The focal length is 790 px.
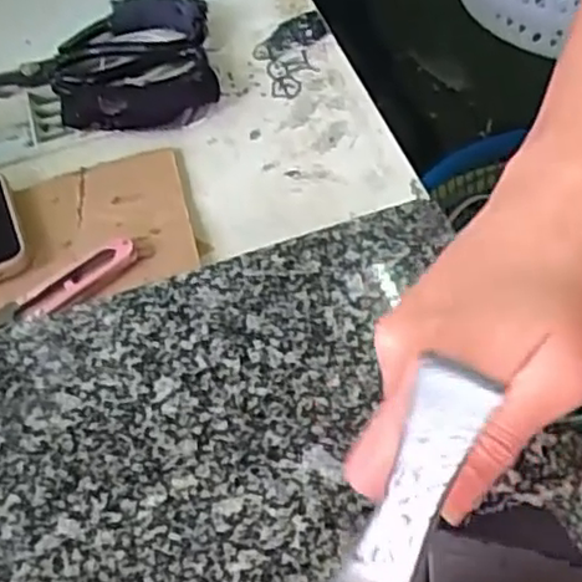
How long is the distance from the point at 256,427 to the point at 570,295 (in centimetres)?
15.3

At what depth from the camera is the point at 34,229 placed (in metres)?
0.448

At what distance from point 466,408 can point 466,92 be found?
4.940 feet

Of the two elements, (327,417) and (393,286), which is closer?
(327,417)

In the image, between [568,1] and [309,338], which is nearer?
[309,338]

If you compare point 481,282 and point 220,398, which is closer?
point 481,282

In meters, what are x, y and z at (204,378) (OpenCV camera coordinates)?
(-0.040, 0.041, 0.367)

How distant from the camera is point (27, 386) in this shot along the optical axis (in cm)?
37.3

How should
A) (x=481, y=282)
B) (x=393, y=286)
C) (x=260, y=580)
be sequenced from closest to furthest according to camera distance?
1. (x=481, y=282)
2. (x=260, y=580)
3. (x=393, y=286)

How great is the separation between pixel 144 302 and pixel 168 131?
0.142 m

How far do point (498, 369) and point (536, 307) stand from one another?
0.078 ft

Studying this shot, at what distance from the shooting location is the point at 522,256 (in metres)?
0.265

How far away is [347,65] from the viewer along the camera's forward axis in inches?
20.38

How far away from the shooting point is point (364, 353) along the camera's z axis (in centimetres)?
36.7

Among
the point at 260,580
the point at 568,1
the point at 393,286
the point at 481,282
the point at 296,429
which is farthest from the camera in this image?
the point at 568,1

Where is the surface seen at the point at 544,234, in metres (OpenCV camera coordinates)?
(0.085, -0.019, 0.267)

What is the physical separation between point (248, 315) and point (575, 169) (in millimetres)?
170

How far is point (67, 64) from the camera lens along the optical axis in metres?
0.530

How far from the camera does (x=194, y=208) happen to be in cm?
45.4

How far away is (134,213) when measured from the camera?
17.73 inches

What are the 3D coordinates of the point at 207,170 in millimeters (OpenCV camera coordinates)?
(-50, -72, 471)

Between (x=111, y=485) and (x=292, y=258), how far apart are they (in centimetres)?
14.3

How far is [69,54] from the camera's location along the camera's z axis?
0.534m
